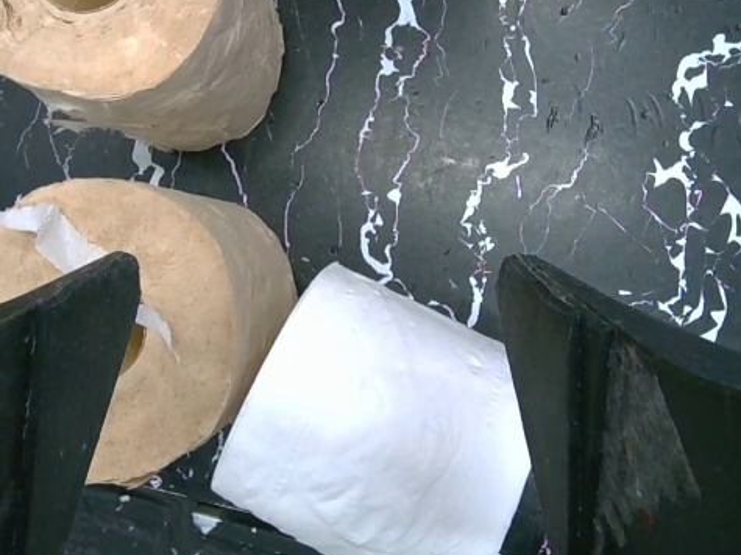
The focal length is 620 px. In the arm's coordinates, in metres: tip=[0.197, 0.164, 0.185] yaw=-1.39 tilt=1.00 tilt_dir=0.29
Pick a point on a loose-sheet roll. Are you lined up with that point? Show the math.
Loose-sheet roll: pixel (375, 446)
Going straight down, the gripper lands at: (381, 264)
Gap right in the image ≈ 0.007 m
Gap up in the image ≈ -0.062 m
Image right, in the arm's axes = (cos(yaw), sin(yaw)) = (cos(-1.39), sin(-1.39)) = (0.180, -0.984)
Image up, in the arm's axes = (-sin(yaw), cos(yaw)) = (0.984, 0.180)
Move = gap right × image right + gap up × image up = 0.007 × (0.180, -0.984) + (-0.062) × (0.984, 0.180) = (-0.060, -0.018) m
New position = tip + move = (0.197, 0.164) + (-0.060, -0.018) = (0.137, 0.146) m
Distance to move = √((-0.060)² + (-0.018)²) = 0.063 m
Lined up (within 0.02 m)? 0.063 ≥ 0.02, so no
